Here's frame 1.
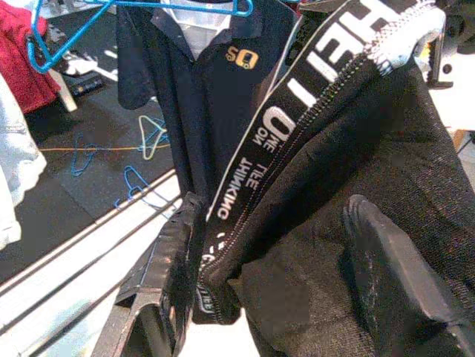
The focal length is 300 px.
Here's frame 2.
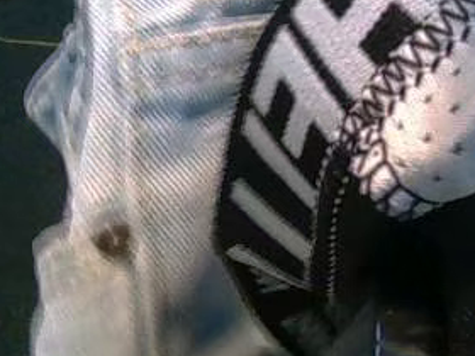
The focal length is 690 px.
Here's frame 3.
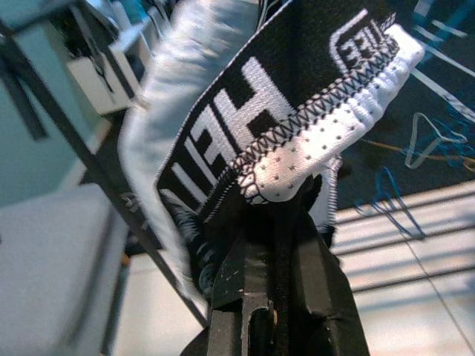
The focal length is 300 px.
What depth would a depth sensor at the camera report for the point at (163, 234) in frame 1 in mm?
Looks like 81 millimeters.
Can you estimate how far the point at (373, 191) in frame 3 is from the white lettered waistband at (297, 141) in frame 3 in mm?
Roughly 976 millimeters in a straight line.
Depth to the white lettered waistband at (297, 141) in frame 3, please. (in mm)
It's 71 millimeters away.
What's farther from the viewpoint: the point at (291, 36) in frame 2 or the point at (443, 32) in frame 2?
That would be the point at (291, 36) in frame 2.
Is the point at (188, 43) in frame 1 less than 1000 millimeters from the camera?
yes
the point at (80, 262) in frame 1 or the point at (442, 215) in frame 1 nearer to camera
The point at (442, 215) in frame 1.
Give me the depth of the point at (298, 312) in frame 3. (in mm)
Somewhere near 62 millimeters.
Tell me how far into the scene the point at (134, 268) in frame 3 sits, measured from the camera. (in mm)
Somewhere near 1024 millimeters.
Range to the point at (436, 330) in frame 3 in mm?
Somewhere near 653 millimeters.
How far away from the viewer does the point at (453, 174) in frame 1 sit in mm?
It's 101 millimeters away.
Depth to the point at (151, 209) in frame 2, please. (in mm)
132 millimeters or so.
